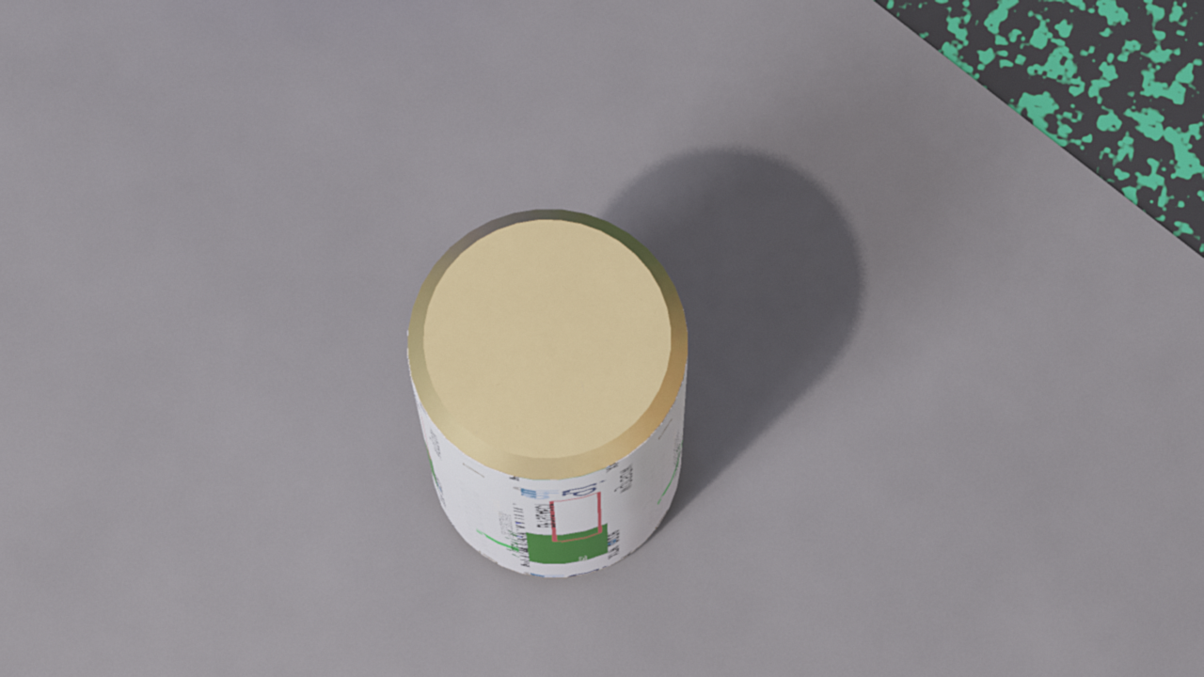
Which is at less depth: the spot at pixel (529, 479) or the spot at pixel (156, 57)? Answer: the spot at pixel (529, 479)
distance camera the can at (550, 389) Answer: approximately 858 mm
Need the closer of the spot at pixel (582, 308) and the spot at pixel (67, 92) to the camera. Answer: the spot at pixel (582, 308)
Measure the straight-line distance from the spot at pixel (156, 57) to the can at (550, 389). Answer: approximately 208 mm
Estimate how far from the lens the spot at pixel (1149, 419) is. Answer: approximately 981 mm
